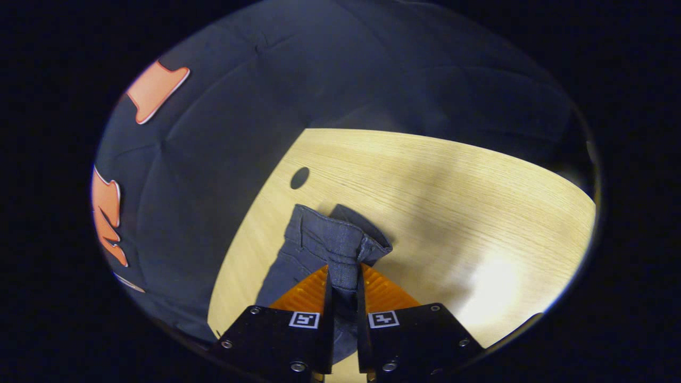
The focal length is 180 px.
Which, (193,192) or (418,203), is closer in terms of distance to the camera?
(418,203)

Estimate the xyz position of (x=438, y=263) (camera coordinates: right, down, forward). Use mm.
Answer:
(89, 70, 129)

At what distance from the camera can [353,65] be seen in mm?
263

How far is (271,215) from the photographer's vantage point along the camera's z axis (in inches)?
12.91

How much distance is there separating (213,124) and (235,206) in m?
0.237

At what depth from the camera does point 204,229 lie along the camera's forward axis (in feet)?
1.108

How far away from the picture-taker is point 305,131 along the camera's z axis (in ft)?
1.375

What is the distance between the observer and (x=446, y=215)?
148 mm

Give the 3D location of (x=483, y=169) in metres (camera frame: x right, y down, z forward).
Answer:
(0.157, -0.033, 0.141)

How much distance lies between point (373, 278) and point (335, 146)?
0.271 m

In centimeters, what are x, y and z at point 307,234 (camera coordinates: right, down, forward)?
(-4.4, 5.7, 21.6)

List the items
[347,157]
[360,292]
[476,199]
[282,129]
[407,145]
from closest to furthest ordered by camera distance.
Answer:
1. [360,292]
2. [476,199]
3. [407,145]
4. [347,157]
5. [282,129]

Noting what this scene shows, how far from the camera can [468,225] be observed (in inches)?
5.06

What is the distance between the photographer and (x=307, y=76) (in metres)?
0.332

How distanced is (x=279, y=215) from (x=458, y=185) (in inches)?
11.60

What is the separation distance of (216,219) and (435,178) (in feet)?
1.558

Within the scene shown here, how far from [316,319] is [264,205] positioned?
34.9cm

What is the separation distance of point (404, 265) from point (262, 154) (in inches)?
15.45

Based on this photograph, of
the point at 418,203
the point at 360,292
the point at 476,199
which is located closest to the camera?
the point at 360,292

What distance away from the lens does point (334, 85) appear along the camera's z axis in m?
0.331

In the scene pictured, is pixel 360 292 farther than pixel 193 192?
No

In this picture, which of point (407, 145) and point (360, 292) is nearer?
point (360, 292)

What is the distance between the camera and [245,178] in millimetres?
372
